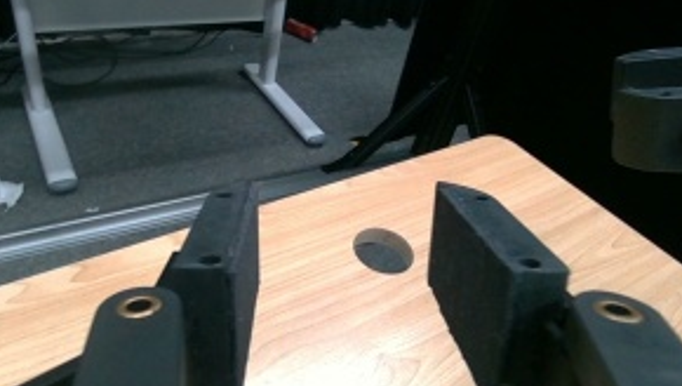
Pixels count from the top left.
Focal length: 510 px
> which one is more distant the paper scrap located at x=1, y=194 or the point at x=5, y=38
point at x=5, y=38
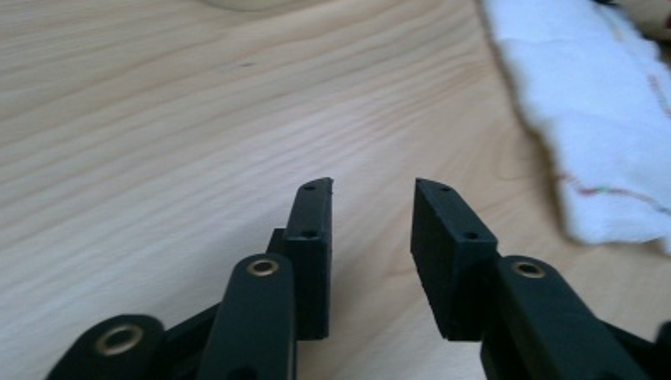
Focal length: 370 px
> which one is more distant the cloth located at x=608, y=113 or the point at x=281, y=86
cloth located at x=608, y=113
